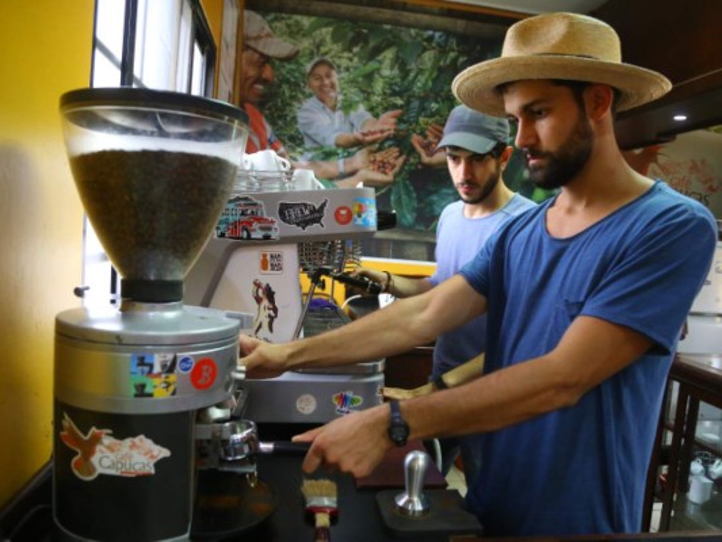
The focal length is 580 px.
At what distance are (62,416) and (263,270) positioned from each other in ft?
2.09

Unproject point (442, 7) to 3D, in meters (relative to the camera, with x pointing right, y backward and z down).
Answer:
(0.64, -4.50, -2.06)

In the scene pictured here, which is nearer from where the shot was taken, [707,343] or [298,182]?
[298,182]

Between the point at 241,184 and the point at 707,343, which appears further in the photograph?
the point at 707,343

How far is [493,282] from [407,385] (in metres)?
1.92

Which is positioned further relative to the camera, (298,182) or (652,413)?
(298,182)

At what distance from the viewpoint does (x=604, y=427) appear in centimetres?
101

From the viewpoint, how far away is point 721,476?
8.80ft

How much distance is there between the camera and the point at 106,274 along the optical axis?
5.49 ft

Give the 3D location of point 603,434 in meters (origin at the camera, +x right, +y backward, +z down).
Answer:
(0.43, -1.02, 0.29)

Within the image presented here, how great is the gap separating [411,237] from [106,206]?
3919 mm

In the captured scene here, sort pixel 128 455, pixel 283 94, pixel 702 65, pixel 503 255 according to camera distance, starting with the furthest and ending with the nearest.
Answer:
1. pixel 283 94
2. pixel 702 65
3. pixel 503 255
4. pixel 128 455

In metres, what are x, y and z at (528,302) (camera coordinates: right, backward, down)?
(0.35, -1.18, 0.07)

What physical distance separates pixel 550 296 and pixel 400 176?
3489mm

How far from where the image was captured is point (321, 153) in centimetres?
445

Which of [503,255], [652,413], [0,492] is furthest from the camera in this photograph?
[503,255]

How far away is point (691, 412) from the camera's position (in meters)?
2.22

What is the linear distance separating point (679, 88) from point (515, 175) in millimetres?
1342

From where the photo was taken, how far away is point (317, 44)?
4367 millimetres

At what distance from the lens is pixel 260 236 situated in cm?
122

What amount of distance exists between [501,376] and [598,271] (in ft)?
0.98

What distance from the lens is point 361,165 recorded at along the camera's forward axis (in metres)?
4.51

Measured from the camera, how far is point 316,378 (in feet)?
3.86
